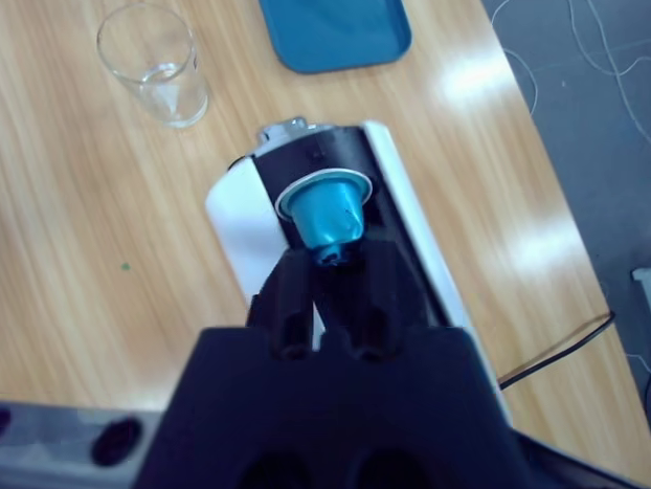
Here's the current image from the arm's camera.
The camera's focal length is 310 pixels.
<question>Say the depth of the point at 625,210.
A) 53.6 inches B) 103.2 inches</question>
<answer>A</answer>
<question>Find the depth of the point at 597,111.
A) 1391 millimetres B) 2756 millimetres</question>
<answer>A</answer>
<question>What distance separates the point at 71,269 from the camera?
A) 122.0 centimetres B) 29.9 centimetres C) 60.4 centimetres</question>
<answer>B</answer>
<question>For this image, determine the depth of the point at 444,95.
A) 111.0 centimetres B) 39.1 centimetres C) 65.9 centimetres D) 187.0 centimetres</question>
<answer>B</answer>
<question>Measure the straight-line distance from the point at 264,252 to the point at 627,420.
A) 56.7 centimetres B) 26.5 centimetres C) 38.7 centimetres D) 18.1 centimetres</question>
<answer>A</answer>
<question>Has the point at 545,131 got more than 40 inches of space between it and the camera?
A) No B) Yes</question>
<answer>B</answer>
